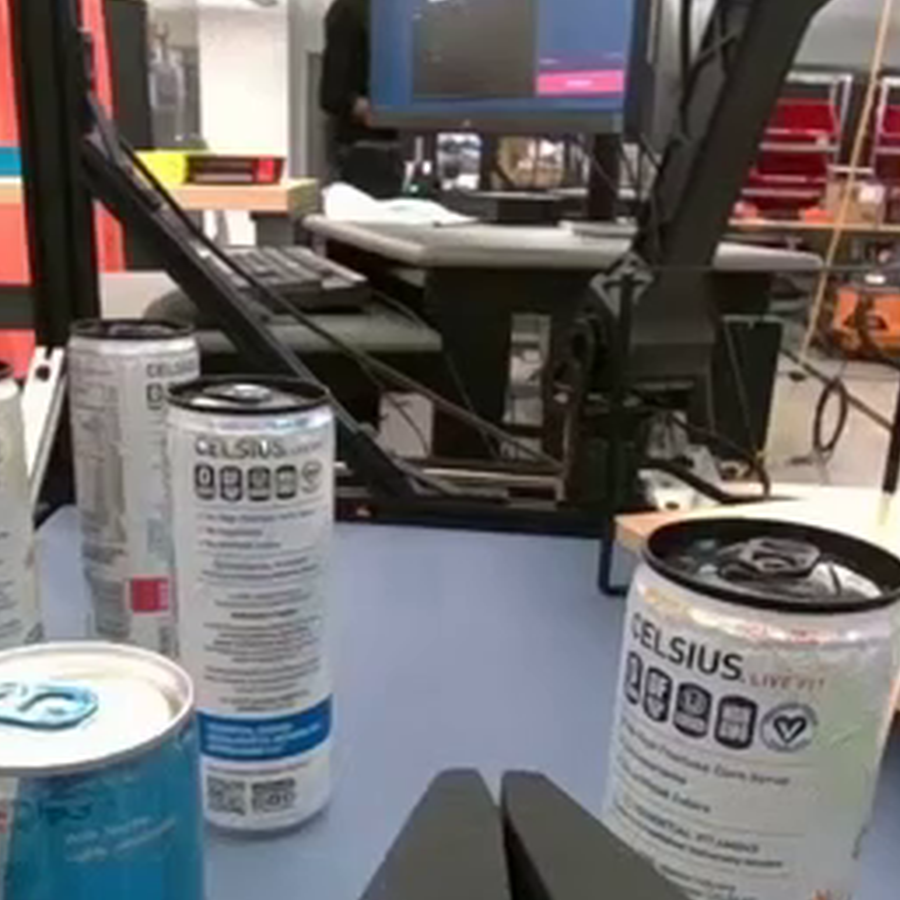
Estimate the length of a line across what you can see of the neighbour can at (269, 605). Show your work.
Real size ≈ 5.0 cm
Opposite edges: (180, 605), (327, 605)
Size in pixels = 327 − 180 = 147 px
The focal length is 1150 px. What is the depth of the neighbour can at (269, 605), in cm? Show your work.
Distance = focal length × real size / size in pixels = 1150 × 5.0 / 147 = 39.1 cm
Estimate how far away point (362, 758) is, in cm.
50.0
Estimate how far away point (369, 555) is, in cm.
75.8
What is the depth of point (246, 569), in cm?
37.6
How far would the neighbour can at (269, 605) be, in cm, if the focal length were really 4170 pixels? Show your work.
Distance = focal length × real size / size in pixels = 4170 × 5.0 / 147 = 141.8 cm
